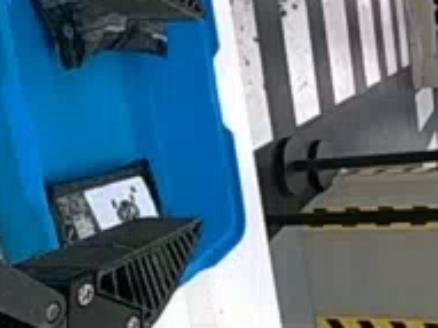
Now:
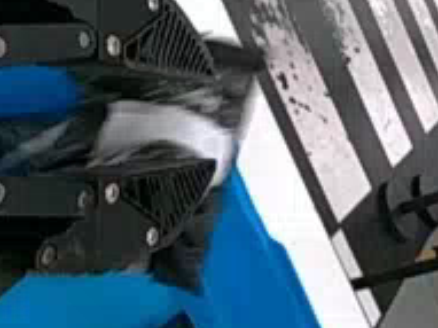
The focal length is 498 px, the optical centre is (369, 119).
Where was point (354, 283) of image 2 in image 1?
hidden
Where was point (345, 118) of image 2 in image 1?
[266, 66]
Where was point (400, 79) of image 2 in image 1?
[326, 47]
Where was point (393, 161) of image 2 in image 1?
[299, 121]
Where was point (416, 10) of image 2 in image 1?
out of view
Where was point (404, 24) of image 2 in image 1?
out of view
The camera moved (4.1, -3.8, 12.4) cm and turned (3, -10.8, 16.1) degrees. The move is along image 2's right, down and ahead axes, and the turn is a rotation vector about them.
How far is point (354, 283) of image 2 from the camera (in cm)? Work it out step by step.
In image 1: hidden, so can't triangulate
Depth by eye ≈ 185.4 cm
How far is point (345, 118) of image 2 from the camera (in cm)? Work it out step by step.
In image 1: (266, 66)
Lens distortion: small
Without the rotation = (266, 66) rotated by (-3, 10.8, -16.1) degrees = (354, 110)
Parallax in x = 354 − 345 = 9 px, too small to triangulate
Depth by eye ≈ 243.1 cm
